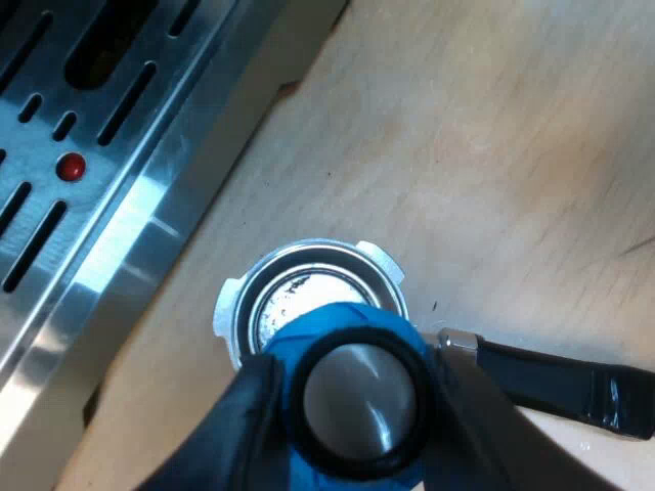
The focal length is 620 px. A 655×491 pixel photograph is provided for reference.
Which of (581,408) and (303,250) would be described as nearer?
(303,250)

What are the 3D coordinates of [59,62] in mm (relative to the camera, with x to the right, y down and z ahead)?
(-103, -74, 234)

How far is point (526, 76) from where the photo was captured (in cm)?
28.6

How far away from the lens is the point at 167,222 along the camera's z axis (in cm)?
23.4

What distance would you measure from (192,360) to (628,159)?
0.685 feet

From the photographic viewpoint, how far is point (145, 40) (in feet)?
0.766

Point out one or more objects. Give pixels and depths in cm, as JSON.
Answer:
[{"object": "metal holder", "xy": [307, 292], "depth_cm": 22.1}, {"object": "blue tamper", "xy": [358, 404], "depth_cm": 9.8}]

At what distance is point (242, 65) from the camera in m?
0.236

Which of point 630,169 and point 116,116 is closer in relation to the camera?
point 116,116

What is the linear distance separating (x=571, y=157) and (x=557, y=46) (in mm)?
54

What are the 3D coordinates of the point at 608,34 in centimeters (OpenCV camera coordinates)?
(12.5, -10.5, 28.8)

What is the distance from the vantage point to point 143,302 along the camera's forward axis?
242 mm

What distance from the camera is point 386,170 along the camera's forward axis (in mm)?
279

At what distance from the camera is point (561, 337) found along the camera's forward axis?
0.260 m

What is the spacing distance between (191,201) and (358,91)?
9.8 cm

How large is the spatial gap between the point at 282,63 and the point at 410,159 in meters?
0.070

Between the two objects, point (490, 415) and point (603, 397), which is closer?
point (490, 415)

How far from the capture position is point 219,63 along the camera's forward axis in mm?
232
